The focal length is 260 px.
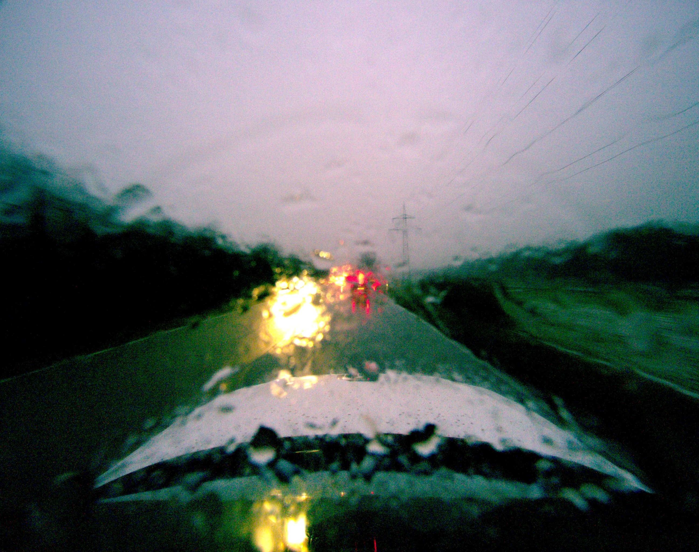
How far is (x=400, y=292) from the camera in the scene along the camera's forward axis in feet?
66.9

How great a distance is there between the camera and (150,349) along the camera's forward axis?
5756 millimetres

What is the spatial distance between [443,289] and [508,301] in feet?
14.6

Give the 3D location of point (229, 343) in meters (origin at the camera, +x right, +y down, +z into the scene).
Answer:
(-2.92, 1.60, 6.11)

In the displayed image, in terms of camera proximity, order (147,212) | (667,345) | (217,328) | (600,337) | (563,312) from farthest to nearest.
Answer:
(563,312) → (600,337) → (667,345) → (147,212) → (217,328)

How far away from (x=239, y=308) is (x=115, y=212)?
8.10 m

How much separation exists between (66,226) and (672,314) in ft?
154

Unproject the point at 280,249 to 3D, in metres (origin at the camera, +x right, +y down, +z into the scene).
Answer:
(-10.22, -3.34, 36.15)

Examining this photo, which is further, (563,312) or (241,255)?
(563,312)

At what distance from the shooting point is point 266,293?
28.4 m

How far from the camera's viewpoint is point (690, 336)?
18220 mm

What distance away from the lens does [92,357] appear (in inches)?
207

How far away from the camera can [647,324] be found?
2192 cm

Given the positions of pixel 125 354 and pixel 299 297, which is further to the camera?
pixel 299 297

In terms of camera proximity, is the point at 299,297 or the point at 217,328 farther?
the point at 299,297

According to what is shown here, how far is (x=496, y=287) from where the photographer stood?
40.8 feet

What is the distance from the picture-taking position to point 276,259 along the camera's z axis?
1380 inches

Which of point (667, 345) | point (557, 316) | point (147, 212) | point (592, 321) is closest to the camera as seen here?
point (147, 212)

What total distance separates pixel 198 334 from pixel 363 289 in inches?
562

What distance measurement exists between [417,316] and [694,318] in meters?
32.5

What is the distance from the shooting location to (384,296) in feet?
81.6

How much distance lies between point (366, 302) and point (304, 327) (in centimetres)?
1293

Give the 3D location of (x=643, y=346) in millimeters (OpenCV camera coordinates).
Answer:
(17780, 4376, 16100)
